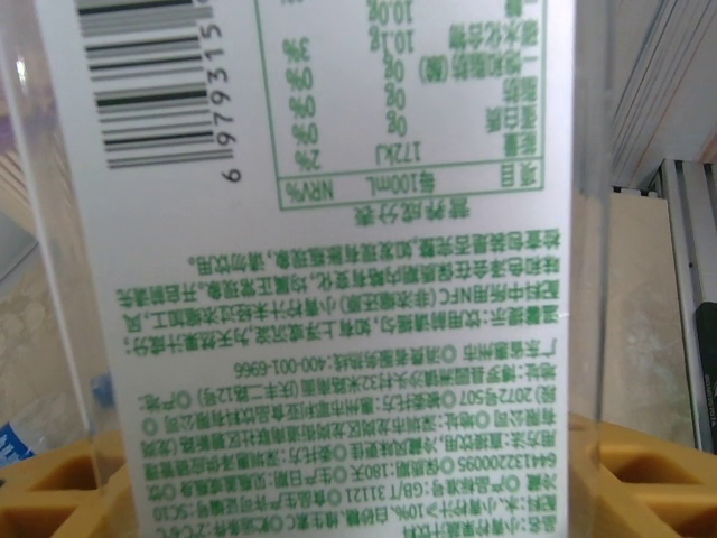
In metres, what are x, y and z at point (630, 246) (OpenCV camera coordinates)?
(0.290, -0.021, 0.454)

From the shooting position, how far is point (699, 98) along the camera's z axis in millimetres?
465

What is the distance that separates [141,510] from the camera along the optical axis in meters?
0.05

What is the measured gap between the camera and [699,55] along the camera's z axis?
43.6 cm

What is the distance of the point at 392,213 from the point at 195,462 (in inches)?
1.50

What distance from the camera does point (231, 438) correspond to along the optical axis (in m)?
0.05

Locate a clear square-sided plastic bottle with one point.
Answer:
(336, 281)

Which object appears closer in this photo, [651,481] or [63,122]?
[63,122]

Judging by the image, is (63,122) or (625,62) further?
(625,62)

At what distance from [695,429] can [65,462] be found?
42.6 cm

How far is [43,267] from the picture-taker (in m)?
0.53

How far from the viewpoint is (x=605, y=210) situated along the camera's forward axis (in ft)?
1.57

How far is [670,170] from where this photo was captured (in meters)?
0.51

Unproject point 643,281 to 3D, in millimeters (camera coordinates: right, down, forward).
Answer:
(285, 15, 426)

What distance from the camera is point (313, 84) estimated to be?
44 millimetres

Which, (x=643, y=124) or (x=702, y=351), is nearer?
(x=702, y=351)

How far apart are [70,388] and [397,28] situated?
0.49 meters

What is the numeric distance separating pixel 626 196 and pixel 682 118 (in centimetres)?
10.3
